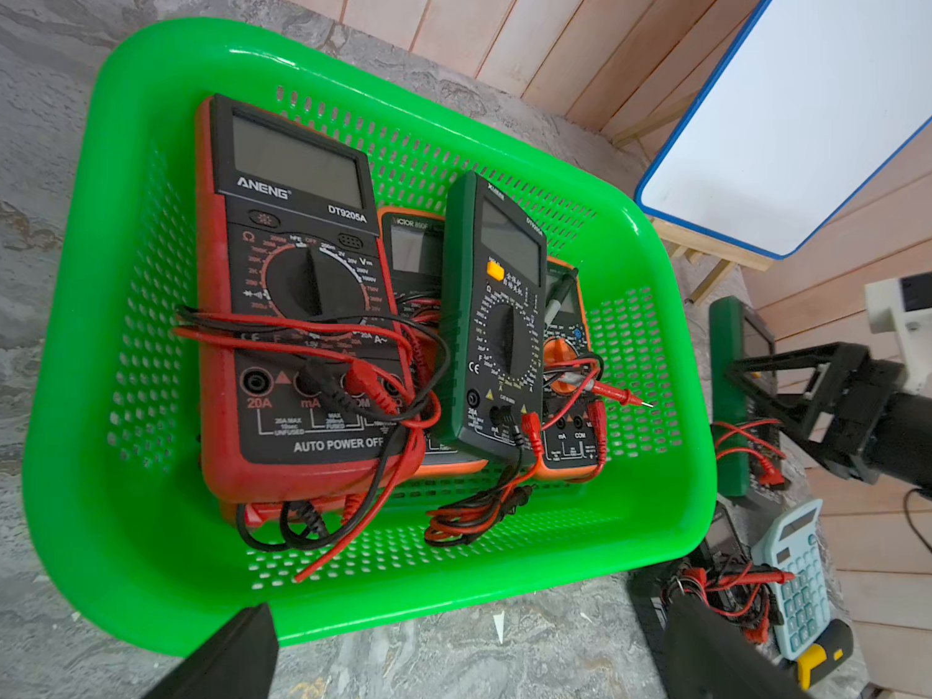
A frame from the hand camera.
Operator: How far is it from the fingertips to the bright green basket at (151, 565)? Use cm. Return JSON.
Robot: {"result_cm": 12.0}
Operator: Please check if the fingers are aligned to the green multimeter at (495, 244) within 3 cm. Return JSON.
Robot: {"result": false}
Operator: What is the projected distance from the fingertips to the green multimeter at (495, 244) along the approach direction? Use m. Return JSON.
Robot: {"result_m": 0.213}
